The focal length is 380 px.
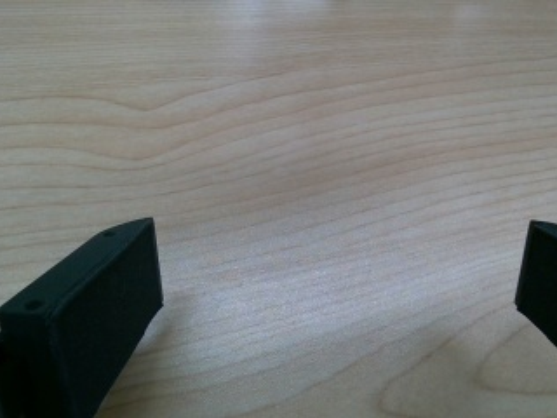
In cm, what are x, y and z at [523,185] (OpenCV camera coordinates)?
(9.1, -0.9, 13.5)

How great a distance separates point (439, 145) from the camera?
14.4 centimetres

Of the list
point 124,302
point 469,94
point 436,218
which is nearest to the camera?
point 124,302

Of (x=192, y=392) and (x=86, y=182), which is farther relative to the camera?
(x=86, y=182)

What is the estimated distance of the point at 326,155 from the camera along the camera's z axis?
0.457 feet

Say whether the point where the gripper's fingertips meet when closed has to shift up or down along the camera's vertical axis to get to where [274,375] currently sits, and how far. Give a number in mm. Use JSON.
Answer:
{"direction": "down", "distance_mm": 35}

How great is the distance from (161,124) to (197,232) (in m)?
0.050

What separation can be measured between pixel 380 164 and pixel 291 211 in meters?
0.039

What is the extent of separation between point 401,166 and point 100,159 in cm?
10.7

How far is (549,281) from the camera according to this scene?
77 mm

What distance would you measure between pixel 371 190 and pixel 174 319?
0.249 feet

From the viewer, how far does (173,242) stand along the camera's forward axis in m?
0.118

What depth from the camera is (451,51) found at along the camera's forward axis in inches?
7.03

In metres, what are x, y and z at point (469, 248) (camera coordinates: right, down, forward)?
(0.062, 0.013, 0.120)

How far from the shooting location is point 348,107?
15.4 centimetres

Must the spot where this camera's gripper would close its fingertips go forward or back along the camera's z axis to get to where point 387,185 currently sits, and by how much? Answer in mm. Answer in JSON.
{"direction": "forward", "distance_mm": 20}

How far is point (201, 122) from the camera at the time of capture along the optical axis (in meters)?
0.146

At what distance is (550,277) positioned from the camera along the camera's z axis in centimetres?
7.6

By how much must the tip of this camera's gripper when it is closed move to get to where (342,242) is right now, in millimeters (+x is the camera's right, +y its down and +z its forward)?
(3, 3, 7)

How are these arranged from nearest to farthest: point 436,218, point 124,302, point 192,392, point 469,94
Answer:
point 124,302
point 192,392
point 436,218
point 469,94

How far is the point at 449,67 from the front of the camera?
0.563 feet

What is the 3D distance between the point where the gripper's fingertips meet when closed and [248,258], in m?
0.027

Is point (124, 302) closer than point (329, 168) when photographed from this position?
Yes

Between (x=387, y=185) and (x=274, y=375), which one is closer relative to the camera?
(x=274, y=375)

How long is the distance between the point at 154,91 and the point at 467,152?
12.6 cm

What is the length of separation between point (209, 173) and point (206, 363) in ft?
0.205

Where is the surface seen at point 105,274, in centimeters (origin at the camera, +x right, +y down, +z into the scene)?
(-3.0, 1.1, 6.8)
